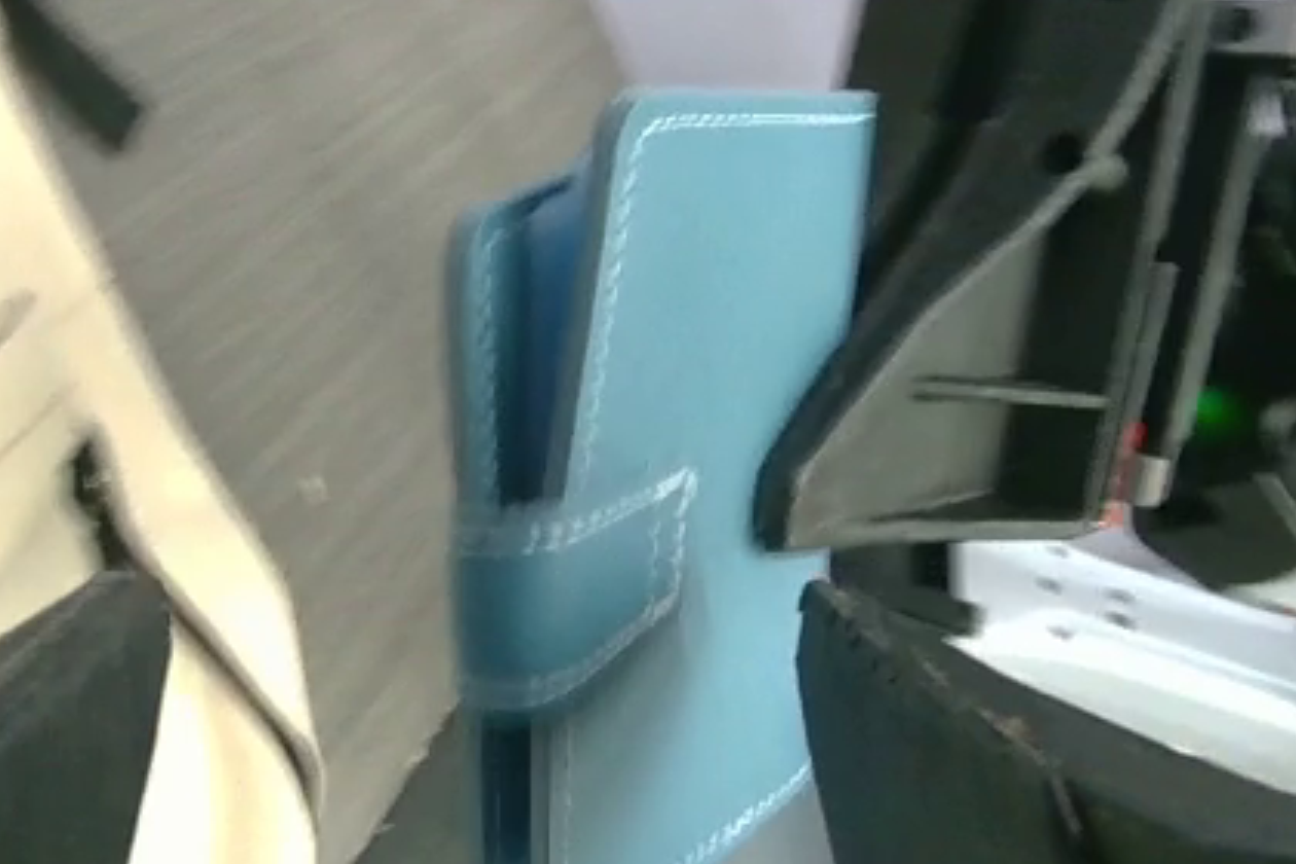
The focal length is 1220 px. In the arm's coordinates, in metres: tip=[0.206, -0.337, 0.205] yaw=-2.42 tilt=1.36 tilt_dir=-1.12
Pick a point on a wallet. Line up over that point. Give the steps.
Wallet: pixel (677, 575)
Spot straight below the gripper: (481, 602)
Error right in the picture ≈ 0.013 m
Error up in the picture ≈ 0.003 m
Picture right, in the arm's axes = (cos(yaw), sin(yaw)) = (cos(-2.42), sin(-2.42)) = (-0.751, -0.661)
Picture up, in the arm's axes = (-sin(yaw), cos(yaw)) = (0.661, -0.751)
Move = error right × picture right + error up × picture up = 0.013 × (-0.751, -0.661) + 0.003 × (0.661, -0.751) = (-0.008, -0.011) m
Target = tip + move = (0.206, -0.337) + (-0.008, -0.011) = (0.198, -0.348) m
Length of the move = √((-0.008)² + (-0.011)²) = 0.014 m
Already lined up (within 0.02 m)? 0.014 < 0.02, so yes
